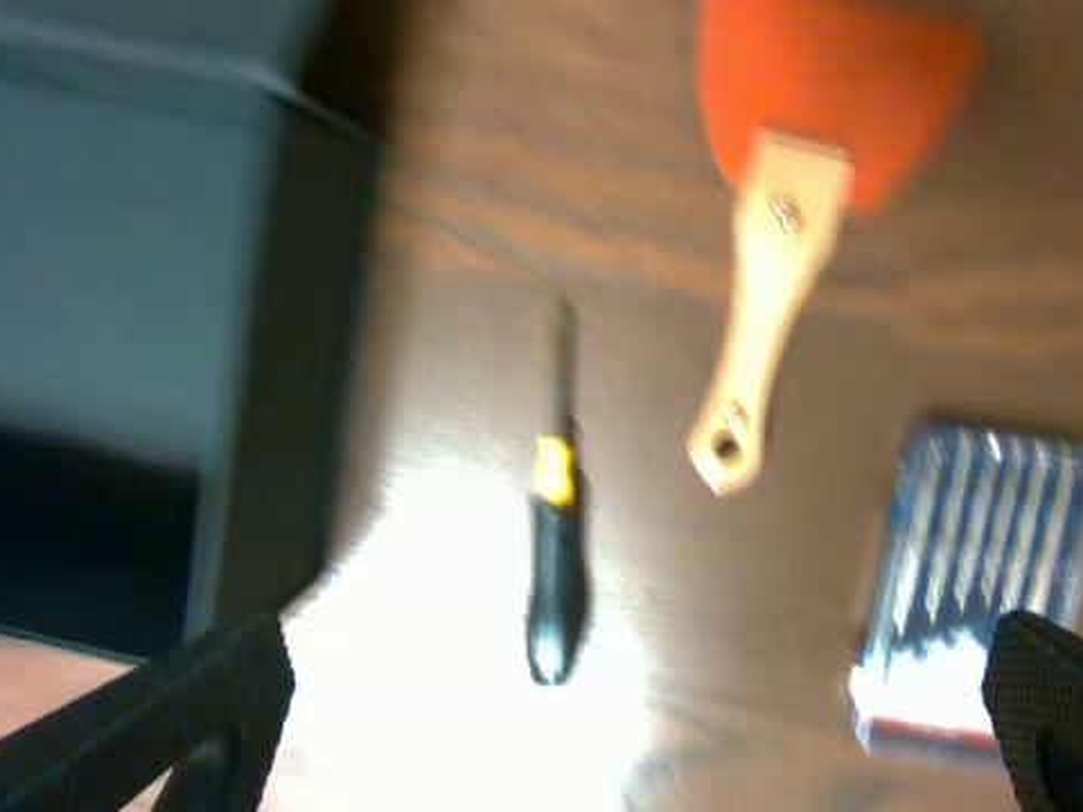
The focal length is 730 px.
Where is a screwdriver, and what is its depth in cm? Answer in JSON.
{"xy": [560, 574], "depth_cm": 28.1}
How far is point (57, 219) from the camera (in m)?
0.289
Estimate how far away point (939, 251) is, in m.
0.272
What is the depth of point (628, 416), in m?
0.288
